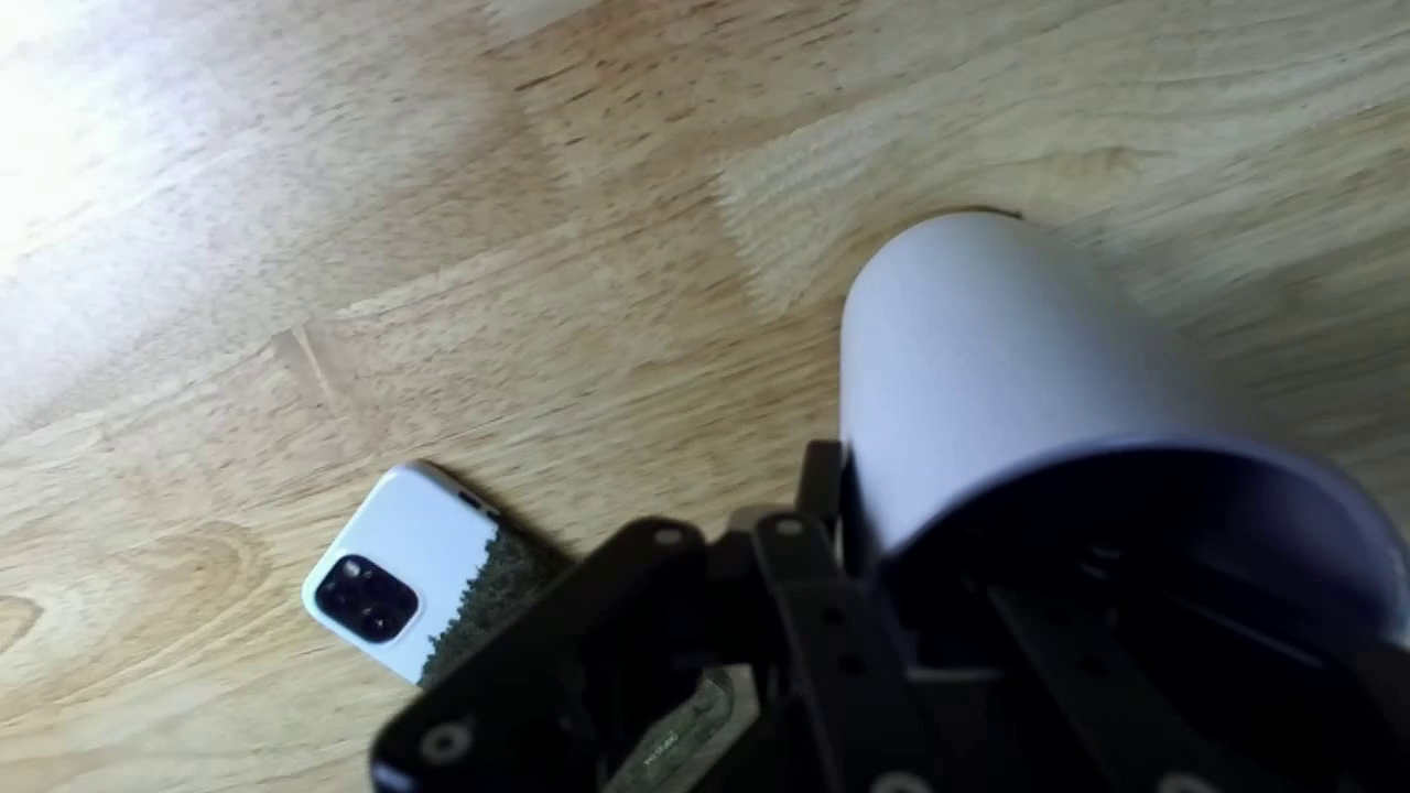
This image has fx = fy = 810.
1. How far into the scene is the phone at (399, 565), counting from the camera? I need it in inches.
about 10.9 in
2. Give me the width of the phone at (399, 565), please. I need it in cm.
about 4.6 cm
